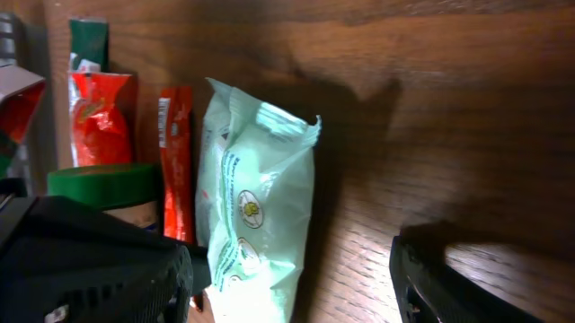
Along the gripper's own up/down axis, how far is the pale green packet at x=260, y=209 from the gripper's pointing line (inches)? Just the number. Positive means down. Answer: -0.3
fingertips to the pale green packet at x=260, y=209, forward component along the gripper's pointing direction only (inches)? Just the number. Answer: 0.8
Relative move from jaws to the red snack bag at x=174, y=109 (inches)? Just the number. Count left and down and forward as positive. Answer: (+2.7, -1.0, +4.1)
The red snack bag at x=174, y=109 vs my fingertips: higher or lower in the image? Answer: higher
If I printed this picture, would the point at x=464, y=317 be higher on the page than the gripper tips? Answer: no
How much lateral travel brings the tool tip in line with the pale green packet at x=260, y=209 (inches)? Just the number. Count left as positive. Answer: +0.4
